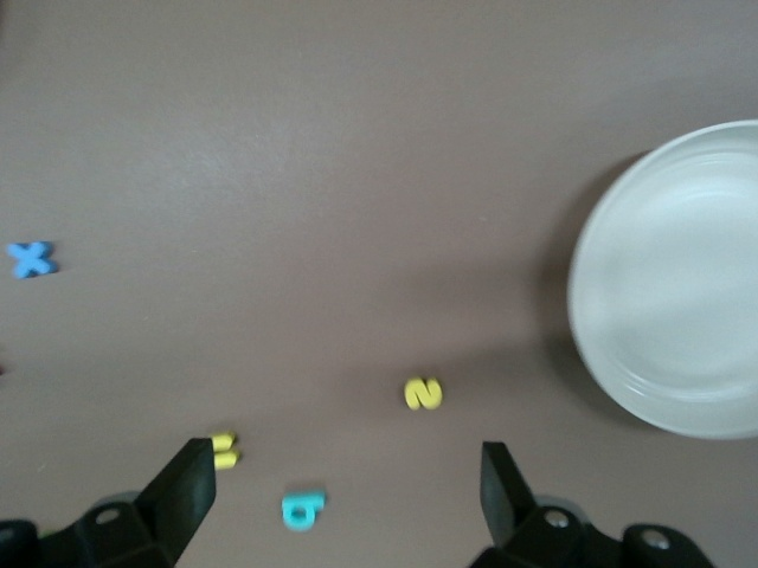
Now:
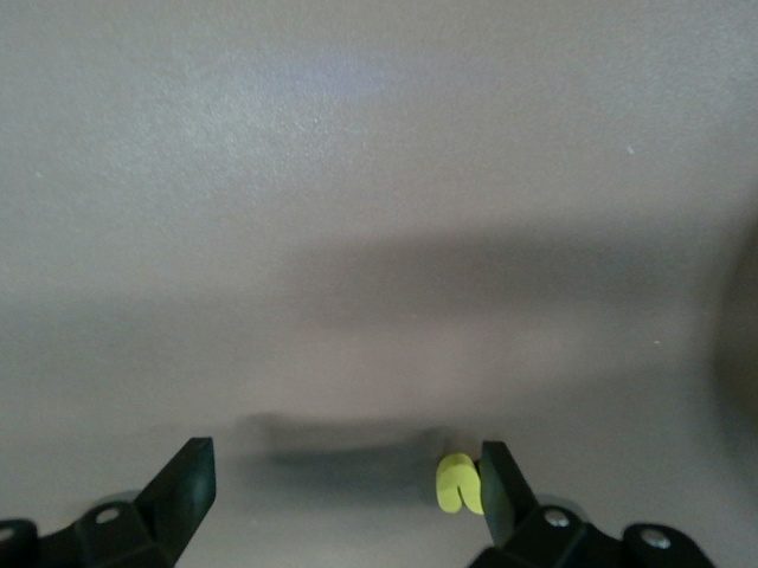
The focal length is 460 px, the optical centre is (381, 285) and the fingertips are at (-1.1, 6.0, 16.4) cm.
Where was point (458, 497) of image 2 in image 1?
[417, 399]
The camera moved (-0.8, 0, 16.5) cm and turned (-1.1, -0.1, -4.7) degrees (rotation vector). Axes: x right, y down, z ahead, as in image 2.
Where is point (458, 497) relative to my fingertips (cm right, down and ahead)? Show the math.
Same point in image 1: (417, 399)
Lens distortion: small
With the camera's turn undone = (417, 399) rotated by (1.1, 0.1, 4.7) degrees = (409, 392)
Parallax in y = 392 - 497 = -105 px
Pixels from centre = 392 - 285 = 107 px
Depth = (focal length * move down - pixels from centre * move ahead) / parallax = (460 * 0 - 107 * 16.5) / (-105) = (0 - 1765.5) / (-105) = -1765.5 / (-105) = 16.8 cm
Right of the camera = (x - centre x) * depth / focal length = (458 - 381) * 16.8 / 460 = 2.8 cm
Down from the camera = (y - centre y) * depth / focal length = (497 - 285) * 16.8 / 460 = 7.7 cm
From the fingertips = (right, down, depth) - fingertips = (2.8, 7.7, 16.8) - (-1.1, 6.0, 16.4) = (3.9, 1.7, 0.4) cm
Would closing now pinch that exact spot? no
